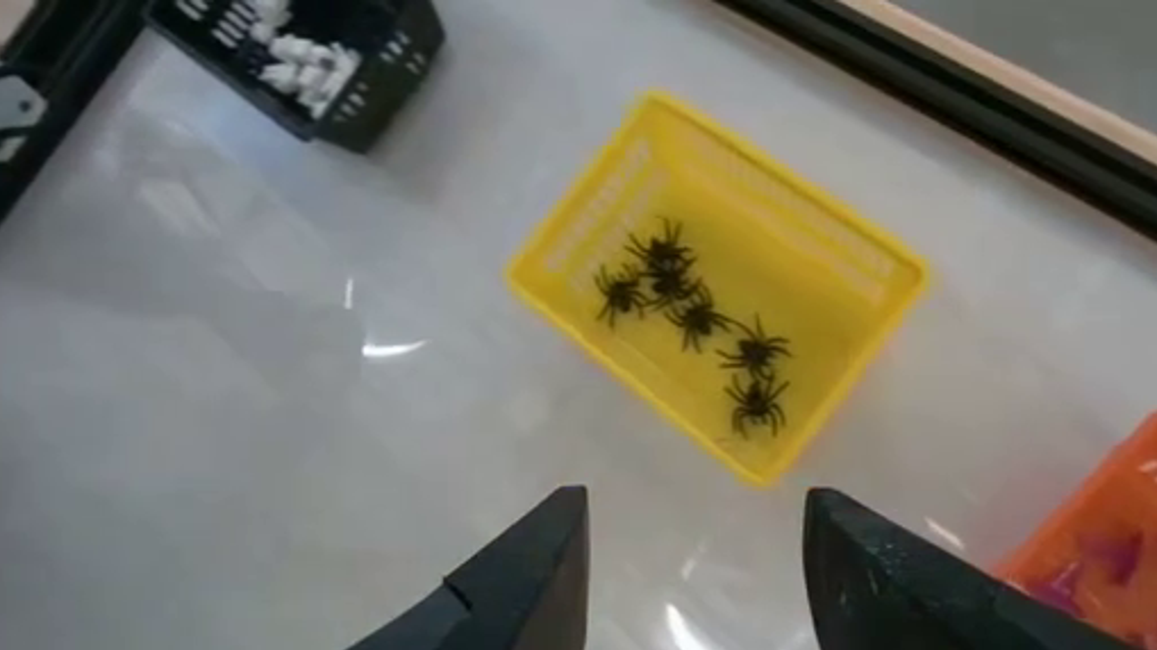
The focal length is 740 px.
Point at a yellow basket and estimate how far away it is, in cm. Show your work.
Pixel: (801, 269)
Edges: (586, 172), (851, 384)
Size in pixels = √((851 − 586)² + (384 − 172)²) = 339 px
True size ≈ 16.1 cm
Distance from the camera = focal length × true size / size in pixels = 740 × 16.1 / 339 = 35.1 cm
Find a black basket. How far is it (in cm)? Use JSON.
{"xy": [371, 101], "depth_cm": 42.0}
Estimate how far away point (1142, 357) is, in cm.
31.5
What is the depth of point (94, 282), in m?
0.47
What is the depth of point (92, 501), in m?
0.45
